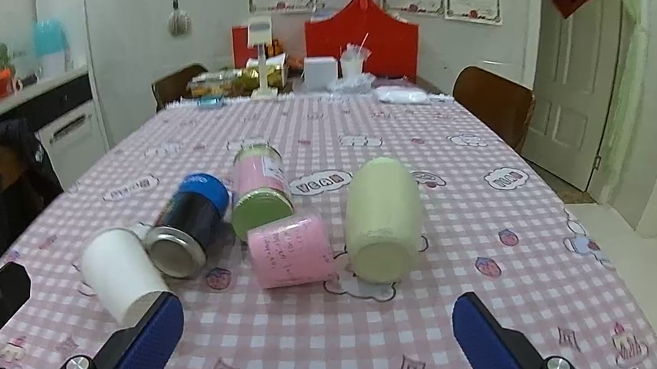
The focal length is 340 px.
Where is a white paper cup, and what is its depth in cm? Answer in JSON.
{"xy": [119, 270], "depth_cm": 24.1}
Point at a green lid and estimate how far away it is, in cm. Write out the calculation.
Position in the image: (264, 206)
Opposite edges: (233, 224), (284, 196)
Apparent span = √((284 - 233)² + (224 - 196)²) = 58 px
Physical span ≈ 6.1 cm
Distance = focal length · physical span / apparent span = 340 · 6.1 / 58 = 35.8 cm
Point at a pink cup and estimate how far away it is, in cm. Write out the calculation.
Position in the image: (289, 250)
Opposite edges: (250, 258), (329, 244)
Apparent span = √((329 - 250)² + (258 - 244)²) = 80 px
Physical span ≈ 6.7 cm
Distance = focal length · physical span / apparent span = 340 · 6.7 / 80 = 28.5 cm
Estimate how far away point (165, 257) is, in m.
0.294
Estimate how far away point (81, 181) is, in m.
0.512
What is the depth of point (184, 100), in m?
0.927
